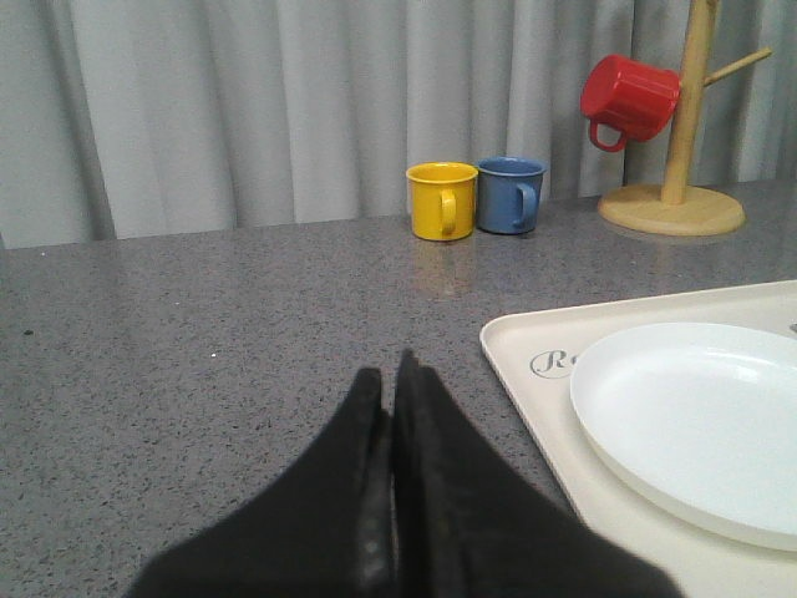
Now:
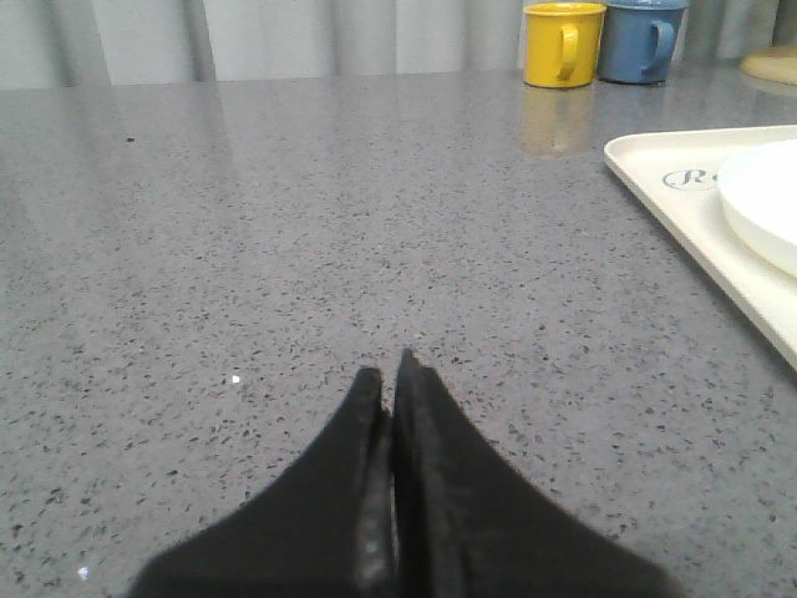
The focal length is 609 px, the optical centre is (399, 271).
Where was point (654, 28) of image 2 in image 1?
[519, 190]
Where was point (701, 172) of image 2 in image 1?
[562, 353]
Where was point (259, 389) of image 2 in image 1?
out of view
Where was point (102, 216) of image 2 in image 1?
[3, 449]
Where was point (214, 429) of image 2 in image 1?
out of view
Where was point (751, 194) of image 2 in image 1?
[600, 388]
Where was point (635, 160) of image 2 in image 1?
[507, 341]
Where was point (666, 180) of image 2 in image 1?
[533, 365]
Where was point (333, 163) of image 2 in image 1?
[235, 355]
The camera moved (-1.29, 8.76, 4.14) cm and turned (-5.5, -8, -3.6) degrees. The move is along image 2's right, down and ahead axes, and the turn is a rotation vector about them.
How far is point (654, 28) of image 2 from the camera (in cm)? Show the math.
In image 1: (519, 190)
Lens distortion: small
Corrected for the turn = (519, 190) rotated by (5.5, 8, 3.6) degrees = (621, 136)
Disparity in y = 136 − 28 = 108 px
Pixels from centre = 136 − 271 = -135 px
Depth = (focal length × move down − pixels from centre × move ahead) / disparity = (609 × 8.76 − (-135) × 4.14) / 108 = (5334.84 − (-558.9)) / 108 = 5893.74 / 108 = 54.6 cm
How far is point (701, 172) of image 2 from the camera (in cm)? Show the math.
In image 1: (562, 353)
Lens distortion: small
Corrected for the turn = (562, 353) rotated by (5.5, 8, 3.6) degrees = (651, 310)
Disparity in y = 310 − 172 = 138 px
Pixels from centre = 310 − 271 = 39 px
Depth = (focal length × move down − pixels from centre × move ahead) / disparity = (609 × 8.76 − 39 × 4.14) / 138 = (5334.84 − 161.46) / 138 = 5173.38 / 138 = 37.5 cm
